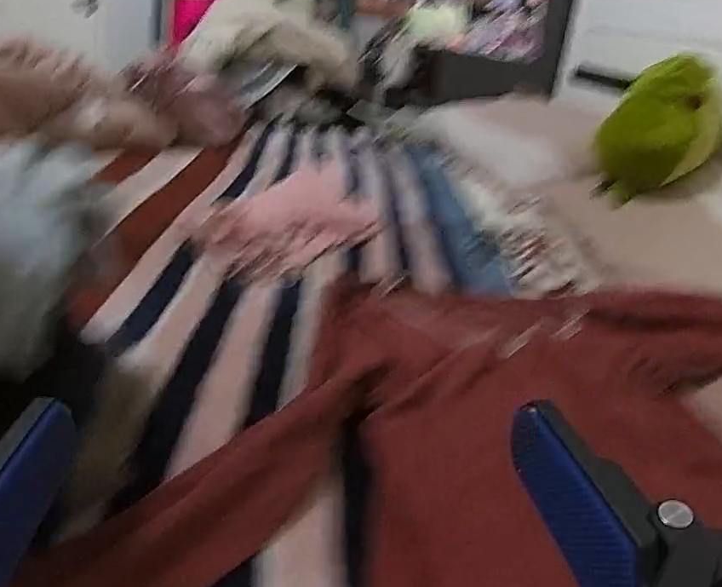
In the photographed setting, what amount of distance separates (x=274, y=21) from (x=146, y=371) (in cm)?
165.7

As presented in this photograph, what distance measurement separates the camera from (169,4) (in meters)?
2.469

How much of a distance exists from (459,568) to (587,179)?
806 mm

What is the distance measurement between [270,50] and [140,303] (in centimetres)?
150.8

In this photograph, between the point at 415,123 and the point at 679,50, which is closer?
the point at 679,50

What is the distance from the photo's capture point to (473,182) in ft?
3.469

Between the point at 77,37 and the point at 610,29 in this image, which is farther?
the point at 77,37

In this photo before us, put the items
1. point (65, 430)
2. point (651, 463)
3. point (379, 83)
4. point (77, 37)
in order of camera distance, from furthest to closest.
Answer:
point (77, 37) > point (379, 83) > point (651, 463) > point (65, 430)

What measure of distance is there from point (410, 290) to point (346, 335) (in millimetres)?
143

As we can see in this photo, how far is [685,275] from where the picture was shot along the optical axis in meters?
0.550

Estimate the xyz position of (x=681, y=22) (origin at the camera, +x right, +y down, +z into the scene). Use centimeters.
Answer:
(76.9, -59.2, 92.0)

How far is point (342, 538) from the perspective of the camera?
0.292m

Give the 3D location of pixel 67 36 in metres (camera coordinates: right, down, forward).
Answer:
(-1.797, -1.592, 2.582)

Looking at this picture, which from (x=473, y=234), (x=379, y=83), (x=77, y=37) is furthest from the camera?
(x=77, y=37)

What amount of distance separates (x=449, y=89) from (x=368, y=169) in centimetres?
63.1

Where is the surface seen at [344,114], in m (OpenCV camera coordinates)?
(-0.057, -0.712, 2.003)

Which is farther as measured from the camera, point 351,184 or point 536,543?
point 351,184

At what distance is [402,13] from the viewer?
8.798 feet

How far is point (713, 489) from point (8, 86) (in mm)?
1024

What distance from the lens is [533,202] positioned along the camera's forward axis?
924mm

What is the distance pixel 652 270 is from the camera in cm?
58.2

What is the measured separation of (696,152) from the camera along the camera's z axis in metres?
0.715

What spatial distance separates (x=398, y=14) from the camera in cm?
269.7
